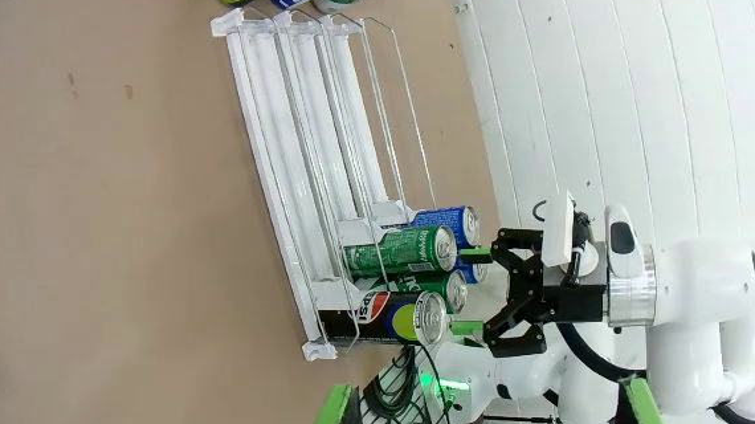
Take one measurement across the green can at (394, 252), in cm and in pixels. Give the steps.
Real size ~ 12.9 cm
Opposite edges: (346, 257), (454, 247)
Size in the image = sqrt((454 - 346)**2 + (257 - 247)**2) = 108 px
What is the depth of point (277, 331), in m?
0.486
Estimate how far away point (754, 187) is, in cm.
153.8
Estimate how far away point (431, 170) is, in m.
0.821
